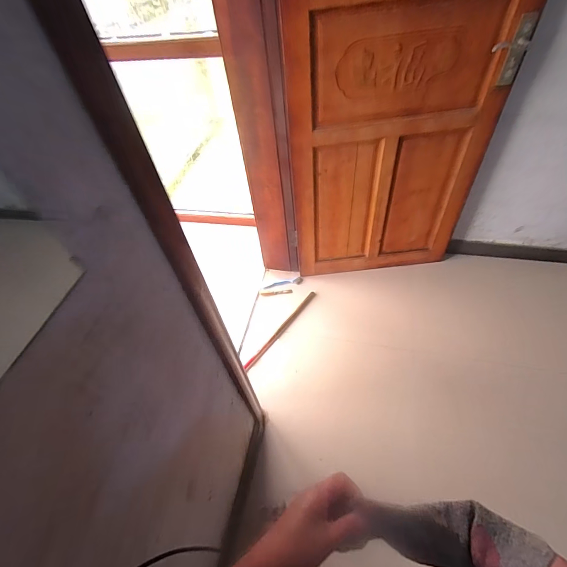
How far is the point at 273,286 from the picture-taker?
68.39 inches

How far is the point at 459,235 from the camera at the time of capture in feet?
5.807

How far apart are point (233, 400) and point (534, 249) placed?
1.783 m

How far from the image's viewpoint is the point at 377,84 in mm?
1107

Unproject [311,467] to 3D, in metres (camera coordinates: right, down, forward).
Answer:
(0.102, 0.682, 1.202)

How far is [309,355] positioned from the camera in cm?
150.7

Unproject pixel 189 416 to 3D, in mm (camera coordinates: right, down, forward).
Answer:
(-200, 281, 688)

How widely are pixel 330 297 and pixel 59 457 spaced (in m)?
1.408

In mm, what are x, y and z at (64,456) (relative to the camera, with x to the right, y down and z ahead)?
(-256, 203, 380)

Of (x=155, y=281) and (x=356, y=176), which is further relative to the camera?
(x=356, y=176)

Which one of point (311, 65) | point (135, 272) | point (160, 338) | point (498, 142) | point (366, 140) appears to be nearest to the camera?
point (135, 272)

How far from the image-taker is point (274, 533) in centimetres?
31.0

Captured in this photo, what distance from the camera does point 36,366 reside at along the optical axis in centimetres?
33.4

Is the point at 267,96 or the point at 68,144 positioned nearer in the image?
the point at 68,144

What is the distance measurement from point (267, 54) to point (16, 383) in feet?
3.632

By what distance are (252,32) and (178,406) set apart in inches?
41.98

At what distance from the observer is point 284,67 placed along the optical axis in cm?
103.3

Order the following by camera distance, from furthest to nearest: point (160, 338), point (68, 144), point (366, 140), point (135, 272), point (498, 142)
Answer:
1. point (498, 142)
2. point (366, 140)
3. point (160, 338)
4. point (135, 272)
5. point (68, 144)

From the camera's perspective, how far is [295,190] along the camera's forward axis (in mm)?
1365

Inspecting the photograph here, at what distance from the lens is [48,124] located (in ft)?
1.060

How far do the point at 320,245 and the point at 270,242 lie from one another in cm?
25.3

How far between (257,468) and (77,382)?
101.1cm
